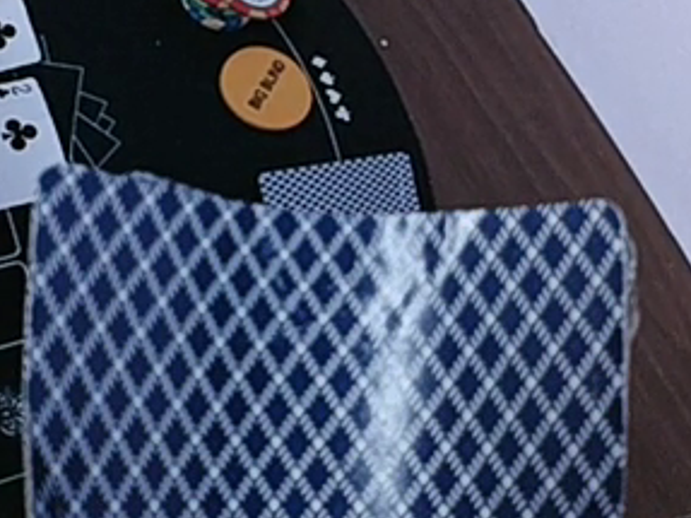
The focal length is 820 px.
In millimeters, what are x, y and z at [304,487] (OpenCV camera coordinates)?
(-3, 19, 67)

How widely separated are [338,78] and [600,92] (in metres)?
0.202

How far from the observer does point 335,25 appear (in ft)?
1.450

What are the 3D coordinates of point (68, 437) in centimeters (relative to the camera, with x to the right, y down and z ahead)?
(-2.3, 1.5, 6.3)

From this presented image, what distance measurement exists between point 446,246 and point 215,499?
2.9 centimetres

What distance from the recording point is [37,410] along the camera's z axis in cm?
6.3

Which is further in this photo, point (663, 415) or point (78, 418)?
point (663, 415)

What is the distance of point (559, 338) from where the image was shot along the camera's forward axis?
0.071 m

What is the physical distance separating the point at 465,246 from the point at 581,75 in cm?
50.0

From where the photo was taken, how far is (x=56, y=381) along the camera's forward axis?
2.50 inches

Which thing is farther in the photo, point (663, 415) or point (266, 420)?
point (663, 415)

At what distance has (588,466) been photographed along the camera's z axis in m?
0.070

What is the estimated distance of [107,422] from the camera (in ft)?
0.210

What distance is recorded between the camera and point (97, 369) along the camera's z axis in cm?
6.4

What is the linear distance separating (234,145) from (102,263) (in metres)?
0.322

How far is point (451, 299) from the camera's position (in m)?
0.070

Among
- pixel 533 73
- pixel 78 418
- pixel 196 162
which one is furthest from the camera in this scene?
pixel 533 73

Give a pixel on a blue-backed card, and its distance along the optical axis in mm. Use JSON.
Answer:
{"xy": [321, 509], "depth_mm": 67}
